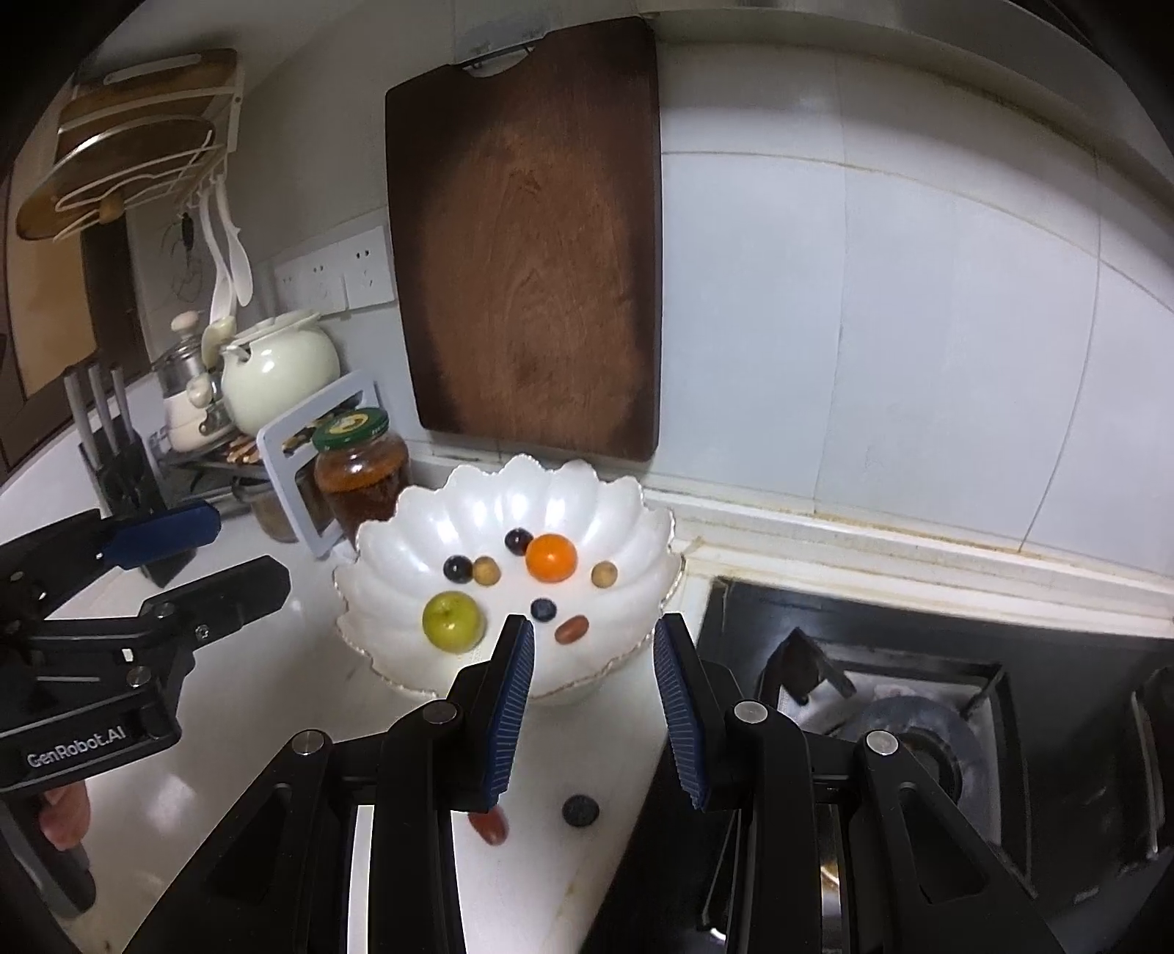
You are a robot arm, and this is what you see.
[request] If a label said the fruit @ [454, 621] is longer than the cream pot @ [283, 359], would the label be inaccurate?
[reply] yes
[request] To hold on to the cream pot @ [283, 359] for as long as possible while panning, which way should the camera go, left or right?
[reply] left
